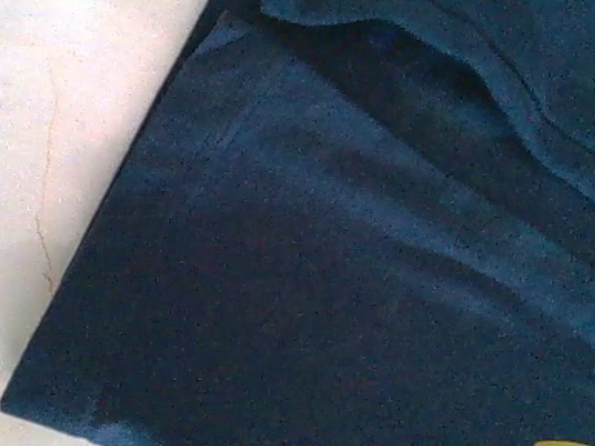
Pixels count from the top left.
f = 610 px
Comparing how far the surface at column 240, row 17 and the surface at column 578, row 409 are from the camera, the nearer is the surface at column 240, row 17.
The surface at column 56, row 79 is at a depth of 16.5 cm.
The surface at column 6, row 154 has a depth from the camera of 16.3 cm.
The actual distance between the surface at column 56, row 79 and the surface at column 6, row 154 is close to 2.5 cm.
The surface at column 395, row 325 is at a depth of 19.7 cm.
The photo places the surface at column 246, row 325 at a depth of 18.4 cm.
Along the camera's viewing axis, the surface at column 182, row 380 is 18.0 cm out.
